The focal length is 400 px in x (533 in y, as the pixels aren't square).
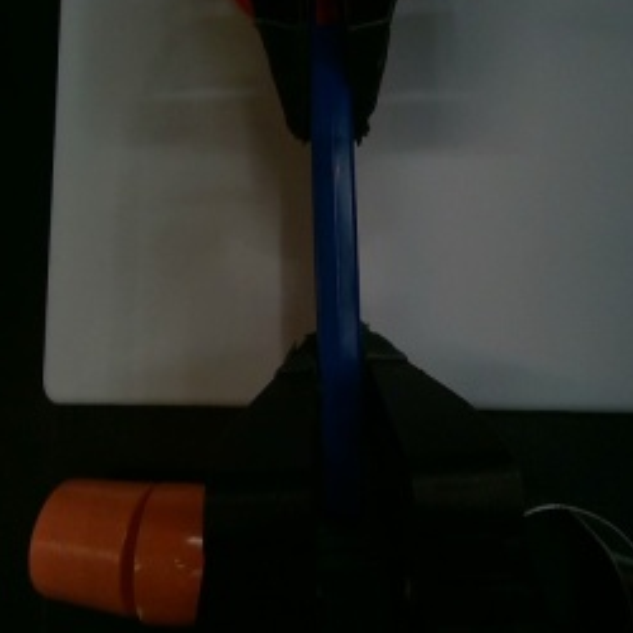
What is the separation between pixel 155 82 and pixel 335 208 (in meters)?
0.11

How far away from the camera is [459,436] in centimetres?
8.1

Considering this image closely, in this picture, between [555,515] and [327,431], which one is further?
[555,515]

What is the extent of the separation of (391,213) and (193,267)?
83 mm

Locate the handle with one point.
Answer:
(330,198)

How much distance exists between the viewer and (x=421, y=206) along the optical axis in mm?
157

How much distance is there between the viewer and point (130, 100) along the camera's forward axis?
0.18 m

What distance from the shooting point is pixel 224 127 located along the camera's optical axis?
0.17 metres

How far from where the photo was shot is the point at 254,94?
17.0cm

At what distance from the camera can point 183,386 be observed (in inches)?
6.39

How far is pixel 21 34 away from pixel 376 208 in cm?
18.1

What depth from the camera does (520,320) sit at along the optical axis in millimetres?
149

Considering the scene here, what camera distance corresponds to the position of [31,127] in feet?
0.60

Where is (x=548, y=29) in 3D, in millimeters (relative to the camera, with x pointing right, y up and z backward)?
(92, 86, -157)

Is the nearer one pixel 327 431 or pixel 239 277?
pixel 327 431

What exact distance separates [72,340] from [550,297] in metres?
0.20

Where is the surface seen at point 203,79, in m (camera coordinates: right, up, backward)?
(-0.050, 0.078, -0.174)

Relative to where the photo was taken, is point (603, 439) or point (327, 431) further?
point (603, 439)
